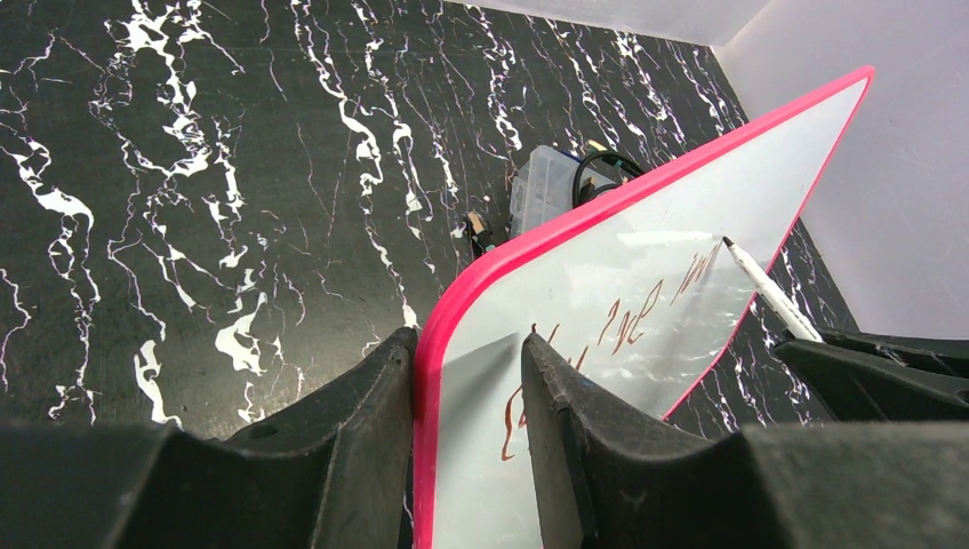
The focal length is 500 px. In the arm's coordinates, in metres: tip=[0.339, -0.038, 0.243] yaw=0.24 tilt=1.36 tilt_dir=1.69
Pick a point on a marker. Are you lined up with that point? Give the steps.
Marker: at (799, 325)
Where the gripper would land if lowered straight down: (467, 338)
Error right in the picture ≈ 0.216 m
Error up in the picture ≈ 0.047 m
Picture right, in the arm's axes = (cos(yaw), sin(yaw)) = (cos(0.24), sin(0.24)) = (0.971, 0.238)
Picture up, in the arm's axes = (-sin(yaw), cos(yaw)) = (-0.238, 0.971)
Move = error right × picture right + error up × picture up = 0.216 × (0.971, 0.238) + 0.047 × (-0.238, 0.971) = (0.199, 0.097) m
Goal = tip + move = (0.339, -0.038) + (0.199, 0.097) = (0.538, 0.059) m
Length of the move = √(0.199² + 0.097²) = 0.221 m
Lined up (within 0.02 m)? 0.221 ≥ 0.02, so no
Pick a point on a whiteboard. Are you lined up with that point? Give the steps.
Whiteboard: at (621, 280)
Where the gripper would land if lowered straight down: (467, 338)
Error right in the picture ≈ 0.064 m
Error up in the picture ≈ 0.033 m
Picture right, in the arm's axes = (cos(yaw), sin(yaw)) = (cos(0.24), sin(0.24)) = (0.971, 0.238)
Picture up, in the arm's axes = (-sin(yaw), cos(yaw)) = (-0.238, 0.971)
Move = error right × picture right + error up × picture up = 0.064 × (0.971, 0.238) + 0.033 × (-0.238, 0.971) = (0.054, 0.047) m
Goal = tip + move = (0.339, -0.038) + (0.054, 0.047) = (0.393, 0.009) m
Length of the move = √(0.054² + 0.047²) = 0.072 m
Lined up (within 0.02 m)? 0.072 ≥ 0.02, so no
